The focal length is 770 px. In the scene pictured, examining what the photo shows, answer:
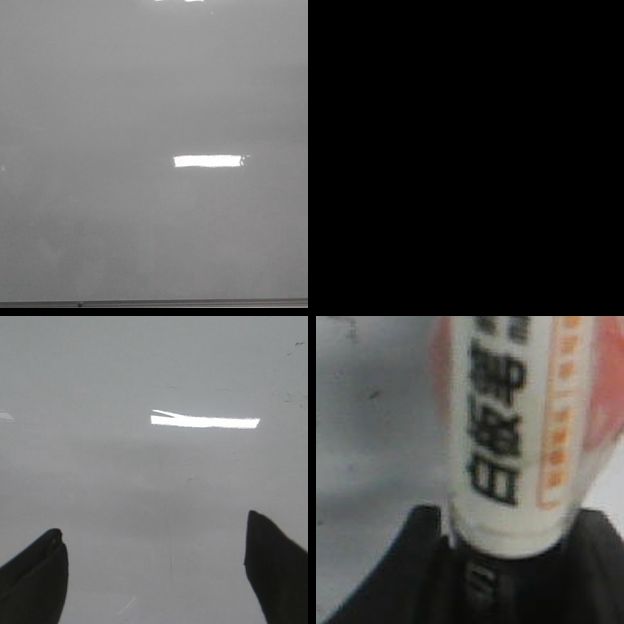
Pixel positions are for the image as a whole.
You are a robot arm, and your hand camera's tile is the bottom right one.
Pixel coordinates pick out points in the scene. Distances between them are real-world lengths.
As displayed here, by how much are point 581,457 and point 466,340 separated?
0.080ft

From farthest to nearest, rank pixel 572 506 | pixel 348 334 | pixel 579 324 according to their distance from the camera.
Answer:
pixel 348 334, pixel 572 506, pixel 579 324

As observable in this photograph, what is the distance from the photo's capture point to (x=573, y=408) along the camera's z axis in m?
0.084

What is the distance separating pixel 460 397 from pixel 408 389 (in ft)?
0.164

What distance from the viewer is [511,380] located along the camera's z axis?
0.262 feet

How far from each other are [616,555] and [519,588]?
1.4cm

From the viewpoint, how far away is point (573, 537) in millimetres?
109

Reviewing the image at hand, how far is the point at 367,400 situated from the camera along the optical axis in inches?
5.36

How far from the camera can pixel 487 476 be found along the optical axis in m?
0.089

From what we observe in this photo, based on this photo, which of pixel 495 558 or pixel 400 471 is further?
pixel 400 471

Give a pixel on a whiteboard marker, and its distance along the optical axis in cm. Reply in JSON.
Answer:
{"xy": [519, 408], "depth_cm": 8.2}

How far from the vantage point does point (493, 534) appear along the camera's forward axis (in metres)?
0.096

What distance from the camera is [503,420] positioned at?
0.274 feet

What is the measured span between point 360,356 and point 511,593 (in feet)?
0.165

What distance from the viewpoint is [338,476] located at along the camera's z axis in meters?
0.150

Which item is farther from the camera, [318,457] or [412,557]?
[318,457]

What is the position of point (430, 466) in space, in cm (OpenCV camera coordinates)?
(-0.7, -0.1, 14.5)

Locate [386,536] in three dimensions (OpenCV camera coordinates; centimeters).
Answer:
(-1.7, 1.3, 15.9)
